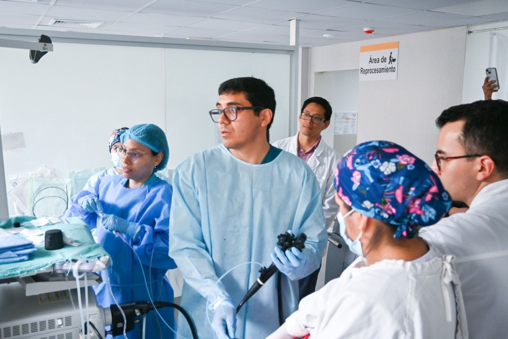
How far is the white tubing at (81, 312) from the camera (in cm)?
101.9
